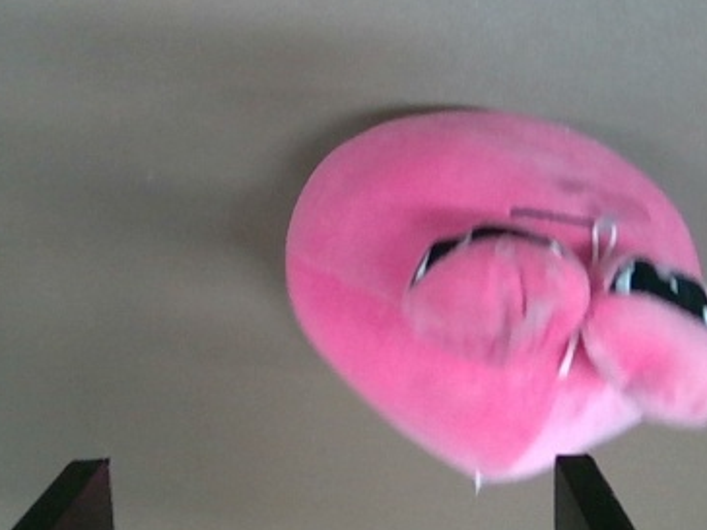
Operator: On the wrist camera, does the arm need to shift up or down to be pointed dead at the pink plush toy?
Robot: Up in the wrist-cam view.
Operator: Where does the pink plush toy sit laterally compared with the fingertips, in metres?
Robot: Something like 0.078 m right.
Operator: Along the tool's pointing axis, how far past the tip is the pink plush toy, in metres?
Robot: Still 0.067 m.
